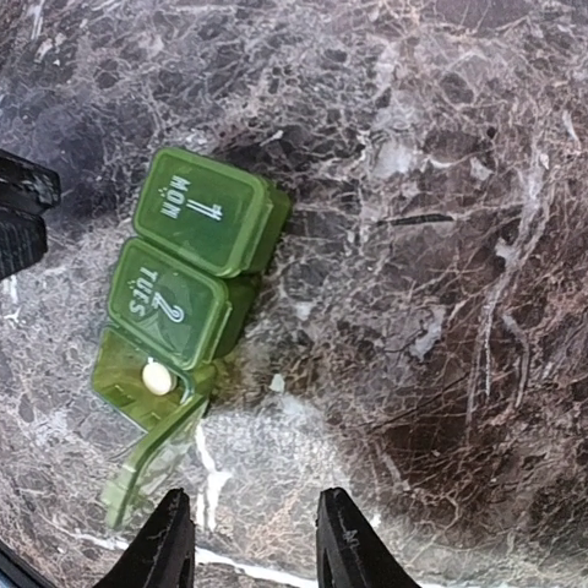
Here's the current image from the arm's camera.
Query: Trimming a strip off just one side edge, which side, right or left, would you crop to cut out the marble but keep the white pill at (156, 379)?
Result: right
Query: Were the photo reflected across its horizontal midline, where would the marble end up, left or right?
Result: right
